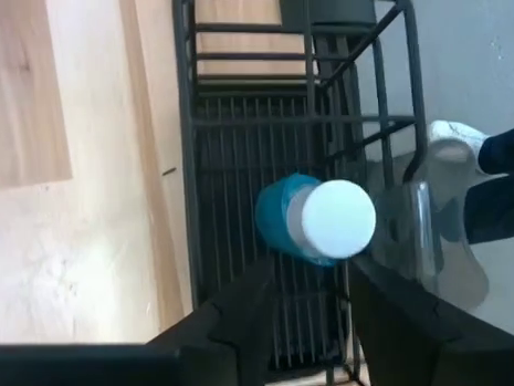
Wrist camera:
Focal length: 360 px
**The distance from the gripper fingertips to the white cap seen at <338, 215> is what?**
2.1 cm.

